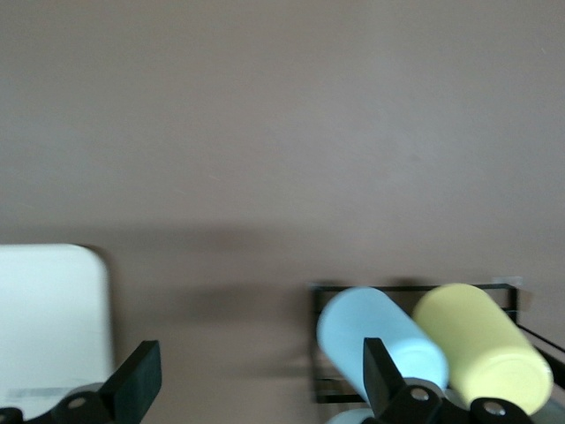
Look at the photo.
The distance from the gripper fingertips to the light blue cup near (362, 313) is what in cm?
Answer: 13.5 cm
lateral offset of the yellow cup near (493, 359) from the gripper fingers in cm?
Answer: Right by 14.9 cm
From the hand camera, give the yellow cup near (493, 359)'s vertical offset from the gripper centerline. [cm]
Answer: Down by 4.0 cm
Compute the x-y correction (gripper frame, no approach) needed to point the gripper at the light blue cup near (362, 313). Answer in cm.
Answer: Right by 7.3 cm / down by 2.6 cm
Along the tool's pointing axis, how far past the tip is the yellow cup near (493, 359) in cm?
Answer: 6.0 cm
